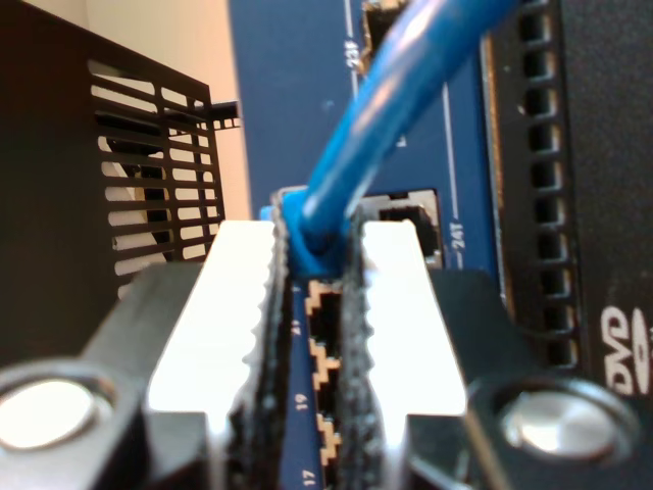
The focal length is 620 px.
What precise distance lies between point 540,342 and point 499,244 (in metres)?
0.017

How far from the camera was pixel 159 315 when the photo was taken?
3.23 inches

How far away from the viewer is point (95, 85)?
361 mm

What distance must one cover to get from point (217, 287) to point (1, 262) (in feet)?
0.752

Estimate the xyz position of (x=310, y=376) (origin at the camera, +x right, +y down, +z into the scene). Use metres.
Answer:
(-0.004, 0.025, 0.116)

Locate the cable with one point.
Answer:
(393, 113)

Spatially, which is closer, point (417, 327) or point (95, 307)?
point (417, 327)

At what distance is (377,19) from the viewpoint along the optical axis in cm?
10.9

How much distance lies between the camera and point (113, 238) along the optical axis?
361mm

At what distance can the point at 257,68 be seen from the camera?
11.4 centimetres

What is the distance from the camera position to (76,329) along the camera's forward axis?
1.049 feet

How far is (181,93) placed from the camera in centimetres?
48.9

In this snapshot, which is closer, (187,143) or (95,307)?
(95,307)

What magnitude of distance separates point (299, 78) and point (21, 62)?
0.801 feet

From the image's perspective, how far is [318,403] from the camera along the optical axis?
11.6cm

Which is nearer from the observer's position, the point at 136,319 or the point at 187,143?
the point at 136,319

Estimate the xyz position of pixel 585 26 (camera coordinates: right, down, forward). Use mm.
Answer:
(37, -32, 93)

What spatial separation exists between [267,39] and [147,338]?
6.2 cm
